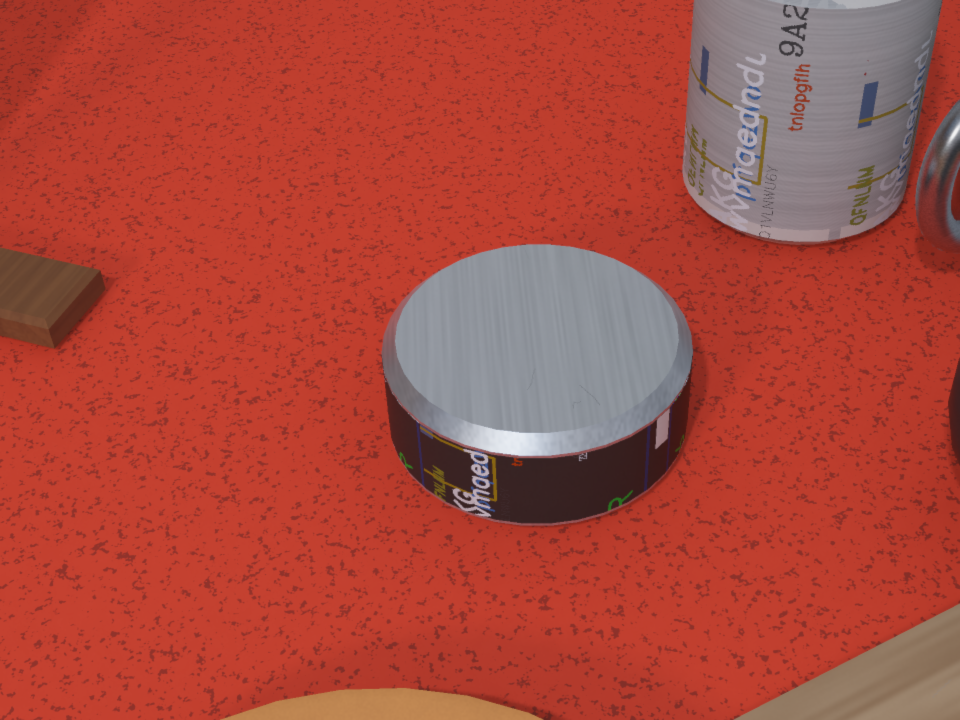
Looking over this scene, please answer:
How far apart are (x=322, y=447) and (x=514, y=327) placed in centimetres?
6.7

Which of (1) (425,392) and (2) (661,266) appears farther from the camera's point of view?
(2) (661,266)

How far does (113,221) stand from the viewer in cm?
49.9

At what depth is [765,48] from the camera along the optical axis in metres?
0.43

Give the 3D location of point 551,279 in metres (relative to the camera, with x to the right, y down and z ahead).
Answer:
(0.020, -0.023, 0.413)

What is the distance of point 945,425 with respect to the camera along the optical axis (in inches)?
16.26

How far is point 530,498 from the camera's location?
37.9 cm

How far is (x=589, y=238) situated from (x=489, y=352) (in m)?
0.10

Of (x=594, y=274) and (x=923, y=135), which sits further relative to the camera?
(x=923, y=135)

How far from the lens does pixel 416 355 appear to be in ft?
1.28

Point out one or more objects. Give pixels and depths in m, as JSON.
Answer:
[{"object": "can", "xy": [537, 384], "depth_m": 0.381}]

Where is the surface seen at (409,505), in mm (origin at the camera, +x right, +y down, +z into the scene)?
(-19, 40, 399)

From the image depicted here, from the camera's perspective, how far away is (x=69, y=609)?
14.84 inches

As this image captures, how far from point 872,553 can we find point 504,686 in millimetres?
104

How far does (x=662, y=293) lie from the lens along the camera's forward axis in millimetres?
406

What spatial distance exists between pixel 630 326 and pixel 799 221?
9.5 cm

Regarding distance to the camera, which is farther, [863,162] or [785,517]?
[863,162]

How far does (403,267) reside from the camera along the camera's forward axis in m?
0.47
